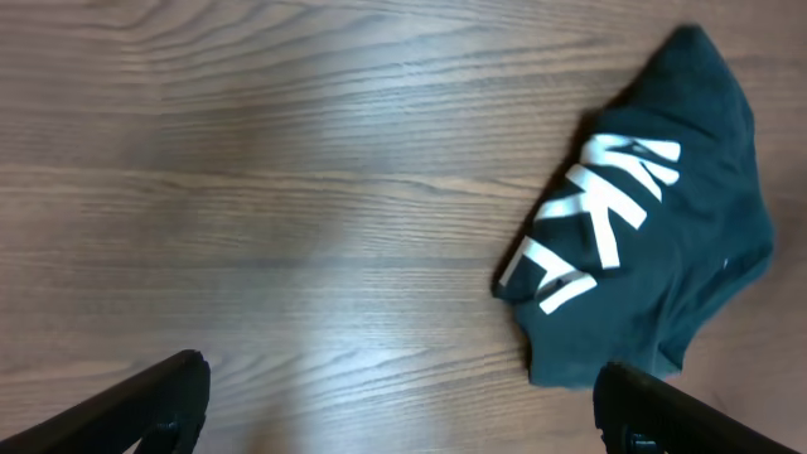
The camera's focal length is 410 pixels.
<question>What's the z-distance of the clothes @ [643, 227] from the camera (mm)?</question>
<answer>322 mm</answer>
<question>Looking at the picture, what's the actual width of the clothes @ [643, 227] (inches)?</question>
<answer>7.3 in</answer>
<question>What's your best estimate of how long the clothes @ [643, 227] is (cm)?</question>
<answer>29.1 cm</answer>
